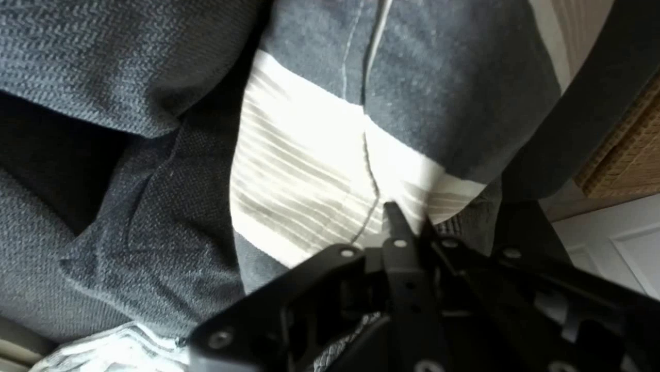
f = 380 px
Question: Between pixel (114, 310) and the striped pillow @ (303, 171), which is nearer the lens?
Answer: the striped pillow @ (303, 171)

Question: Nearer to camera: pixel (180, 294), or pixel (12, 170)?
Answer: pixel (12, 170)

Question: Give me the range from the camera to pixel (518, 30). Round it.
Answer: about 16 cm

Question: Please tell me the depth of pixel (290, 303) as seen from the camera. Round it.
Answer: about 10 cm

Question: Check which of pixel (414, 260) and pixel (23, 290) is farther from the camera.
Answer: pixel (23, 290)

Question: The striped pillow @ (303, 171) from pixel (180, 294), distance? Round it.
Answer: about 18 cm

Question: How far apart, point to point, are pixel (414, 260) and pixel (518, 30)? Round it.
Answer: about 11 cm

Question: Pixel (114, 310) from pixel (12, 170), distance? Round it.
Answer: about 22 cm

